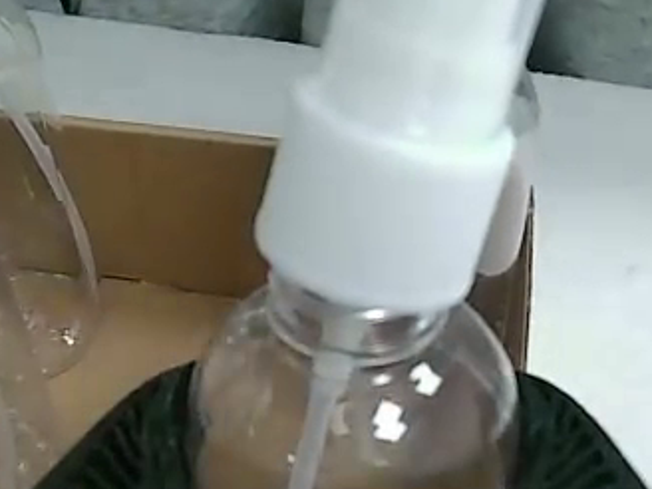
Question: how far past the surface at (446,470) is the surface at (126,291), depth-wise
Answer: Approximately 0.147 m.

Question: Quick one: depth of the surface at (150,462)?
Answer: Approximately 0.115 m.

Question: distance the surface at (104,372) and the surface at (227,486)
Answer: Approximately 0.126 m.

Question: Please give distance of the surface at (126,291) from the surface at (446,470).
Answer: Approximately 0.164 m.

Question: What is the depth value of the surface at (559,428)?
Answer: Approximately 0.118 m.

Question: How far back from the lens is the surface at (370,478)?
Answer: Approximately 0.111 m.

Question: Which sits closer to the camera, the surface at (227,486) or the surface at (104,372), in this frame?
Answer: The surface at (227,486).

